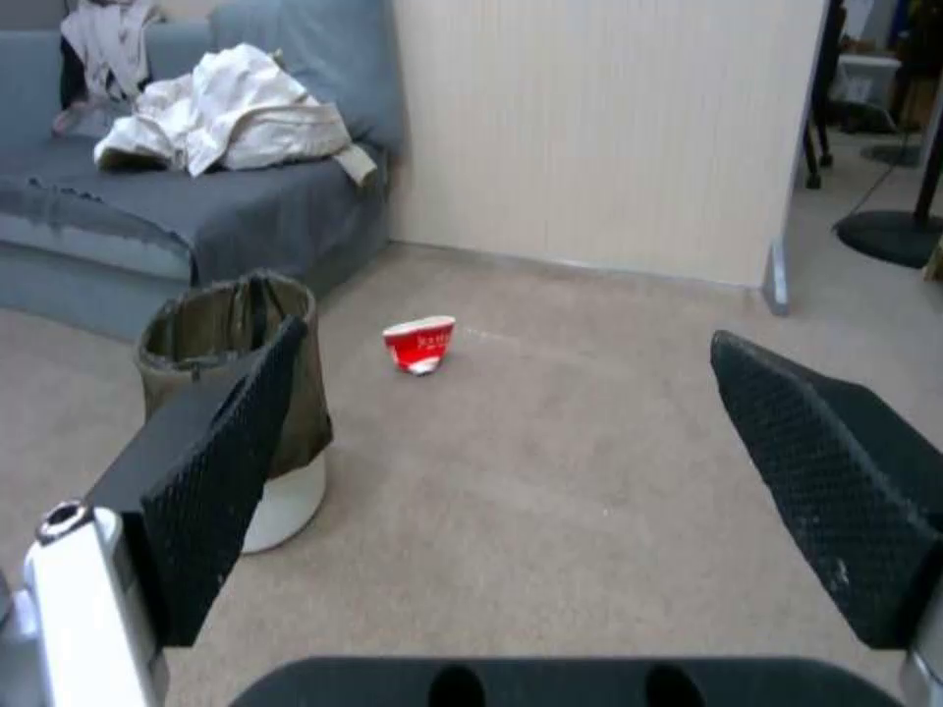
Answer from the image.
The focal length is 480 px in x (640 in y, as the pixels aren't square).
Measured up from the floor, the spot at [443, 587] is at 0 inches.
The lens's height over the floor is 20 inches.
